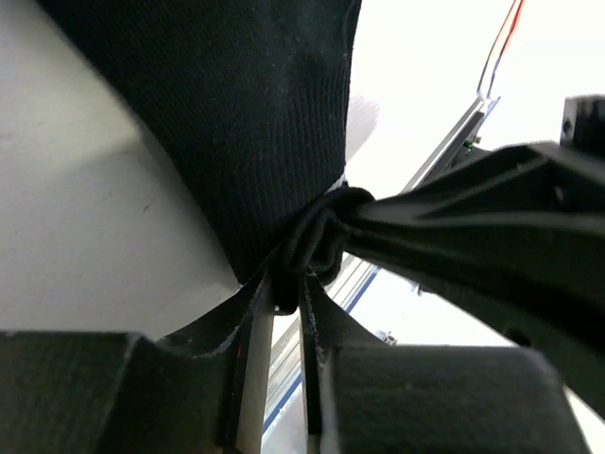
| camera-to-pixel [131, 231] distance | 90 millimetres. |
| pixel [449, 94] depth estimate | 317 millimetres. |
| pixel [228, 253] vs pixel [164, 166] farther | Pixel [228, 253]. |
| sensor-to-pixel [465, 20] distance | 259 millimetres. |
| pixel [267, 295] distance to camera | 122 millimetres. |
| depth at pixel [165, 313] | 116 millimetres. |
